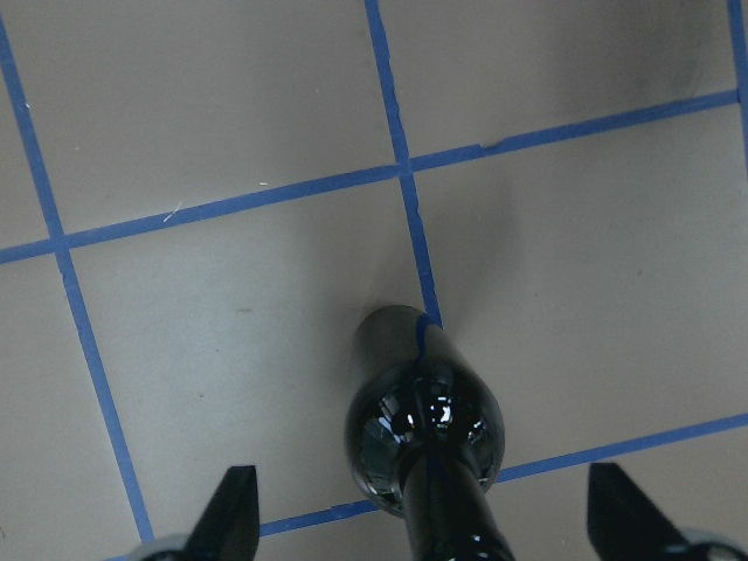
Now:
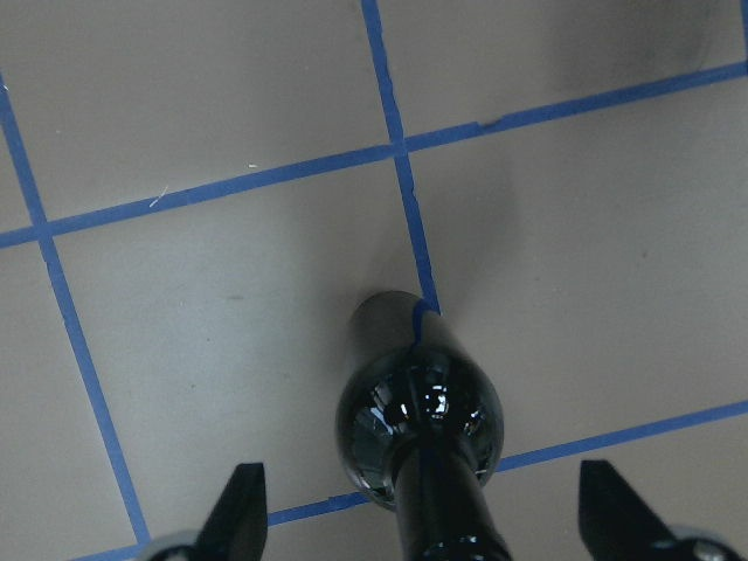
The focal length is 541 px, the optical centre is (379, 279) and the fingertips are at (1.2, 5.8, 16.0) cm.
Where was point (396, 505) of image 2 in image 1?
[404, 509]
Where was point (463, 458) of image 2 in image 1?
[467, 466]
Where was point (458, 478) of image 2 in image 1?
[463, 484]
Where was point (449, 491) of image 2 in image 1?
[456, 495]
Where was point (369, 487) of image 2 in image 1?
[377, 494]
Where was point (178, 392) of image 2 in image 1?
[187, 401]
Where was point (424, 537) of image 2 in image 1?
[432, 537]
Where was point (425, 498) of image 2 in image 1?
[433, 501]
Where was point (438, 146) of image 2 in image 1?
[442, 167]
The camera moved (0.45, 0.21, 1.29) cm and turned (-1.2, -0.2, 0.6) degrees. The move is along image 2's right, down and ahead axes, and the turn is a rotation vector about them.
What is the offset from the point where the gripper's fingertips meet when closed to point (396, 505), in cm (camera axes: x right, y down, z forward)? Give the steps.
Match in image 1: (404, 509)
Lens distortion: small
With the camera's turn undone = (404, 509) rotated by (1.2, 0.2, -0.6) degrees = (408, 495)
Parallax in x = 408 − 396 = 12 px
Pixels from centre = 408 − 379 = 29 px
Depth = (focal length × move right − pixels from centre × move ahead) / parallax = (541 × 0.45 − 29 × 1.29) / 12 = (243.45 − 37.41) / 12 = 206.04 / 12 = 17.2 cm
Right of the camera = (x − centre x) × depth / focal length = (396 − 379) × 17.2 / 541 = 0.5 cm
Down from the camera = (y − centre y) × depth / focal length = (505 − 279) × 17.2 / 541 = 7.2 cm
From the fingertips = (right, down, depth) − fingertips = (0.5, 7.2, 17.2) − (1.2, 5.8, 16.0) = (-0.7, 1.4, 1.2) cm
Between the fingers? maybe
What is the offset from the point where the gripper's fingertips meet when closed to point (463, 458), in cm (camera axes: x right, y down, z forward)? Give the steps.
Match in image 1: (467, 466)
Lens distortion: small
With the camera's turn undone = (467, 466) rotated by (1.2, 0.2, -0.6) degrees = (470, 453)
Parallax in x = 470 − 463 = 7 px, too small to triangulate
Depth by eye ≈ 19.0 cm
Right of the camera = (x − centre x) × depth / focal length = (463 − 379) × 19.0 / 541 = 3.0 cm
Down from the camera = (y − centre y) × depth / focal length = (458 − 279) × 19.0 / 541 = 6.3 cm
From the fingertips = (right, down, depth) − fingertips = (3.0, 6.3, 19.0) − (1.2, 5.8, 16.0) = (1.8, 0.5, 3.0) cm
Between the fingers? no
